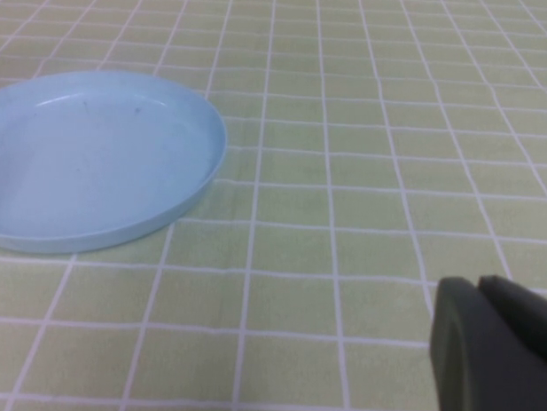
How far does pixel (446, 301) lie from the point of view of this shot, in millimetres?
105 mm.

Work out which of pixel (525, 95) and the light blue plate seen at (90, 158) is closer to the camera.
The light blue plate seen at (90, 158).

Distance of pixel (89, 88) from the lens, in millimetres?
439 mm.

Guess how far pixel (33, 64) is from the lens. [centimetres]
49.5 cm.

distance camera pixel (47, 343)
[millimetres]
267 mm.

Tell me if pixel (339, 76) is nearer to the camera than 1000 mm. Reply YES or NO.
YES.

